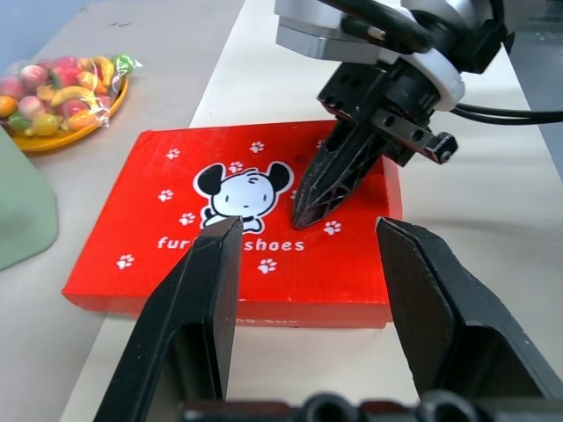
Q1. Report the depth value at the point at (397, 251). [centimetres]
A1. Approx. 8.8cm.

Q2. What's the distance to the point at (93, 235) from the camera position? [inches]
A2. Approx. 9.8in.

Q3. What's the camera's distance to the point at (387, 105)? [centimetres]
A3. Approx. 18.7cm.

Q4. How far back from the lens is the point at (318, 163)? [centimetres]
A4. Approx. 21.4cm.

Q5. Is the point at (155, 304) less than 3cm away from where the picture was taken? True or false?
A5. False.

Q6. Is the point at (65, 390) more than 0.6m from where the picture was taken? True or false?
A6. False.

